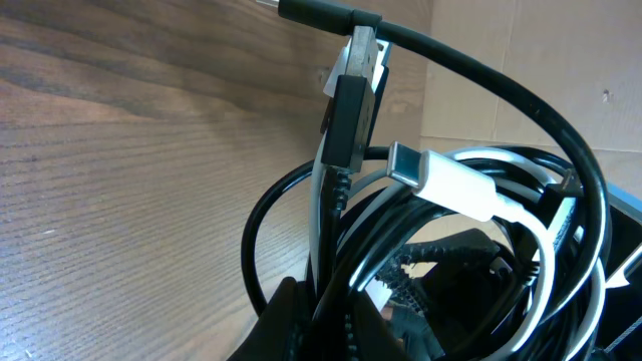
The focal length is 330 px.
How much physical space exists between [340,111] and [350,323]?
55 mm

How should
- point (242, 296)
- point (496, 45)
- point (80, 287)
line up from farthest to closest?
point (496, 45), point (242, 296), point (80, 287)

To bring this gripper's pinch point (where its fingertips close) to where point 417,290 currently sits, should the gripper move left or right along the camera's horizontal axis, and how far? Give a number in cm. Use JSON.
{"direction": "right", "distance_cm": 6.0}

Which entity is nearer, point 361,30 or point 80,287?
point 361,30

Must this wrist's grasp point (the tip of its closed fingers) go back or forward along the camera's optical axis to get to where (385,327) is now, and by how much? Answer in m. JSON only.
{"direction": "back", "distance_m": 0.029}

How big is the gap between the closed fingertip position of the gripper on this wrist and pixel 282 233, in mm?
250

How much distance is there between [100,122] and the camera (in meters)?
0.171

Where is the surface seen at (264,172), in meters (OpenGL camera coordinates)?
(-0.054, 0.008, -0.301)

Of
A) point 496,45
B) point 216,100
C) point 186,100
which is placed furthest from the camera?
point 496,45

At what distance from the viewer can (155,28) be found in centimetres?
19.0

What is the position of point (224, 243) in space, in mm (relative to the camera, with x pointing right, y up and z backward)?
(-81, -51, -268)

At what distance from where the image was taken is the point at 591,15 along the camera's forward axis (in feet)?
2.187

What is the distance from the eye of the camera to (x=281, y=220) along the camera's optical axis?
33.6 centimetres

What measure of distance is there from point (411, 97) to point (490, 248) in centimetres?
58.9

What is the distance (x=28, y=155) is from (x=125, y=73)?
2.48 inches

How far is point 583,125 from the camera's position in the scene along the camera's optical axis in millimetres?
705

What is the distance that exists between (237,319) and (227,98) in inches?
7.68

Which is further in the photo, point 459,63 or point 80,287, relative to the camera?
point 80,287

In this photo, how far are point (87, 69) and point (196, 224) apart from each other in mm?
119

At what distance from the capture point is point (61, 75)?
153mm

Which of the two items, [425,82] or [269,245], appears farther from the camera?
[425,82]

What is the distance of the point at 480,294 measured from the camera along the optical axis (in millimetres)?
195

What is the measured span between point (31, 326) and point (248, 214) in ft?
0.517

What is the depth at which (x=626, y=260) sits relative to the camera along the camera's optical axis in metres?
0.143

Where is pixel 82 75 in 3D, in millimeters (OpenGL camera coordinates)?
(-120, 53, -161)

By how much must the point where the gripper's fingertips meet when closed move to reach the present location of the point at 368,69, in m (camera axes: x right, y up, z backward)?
(0.015, 0.068, -0.004)

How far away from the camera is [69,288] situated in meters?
0.170
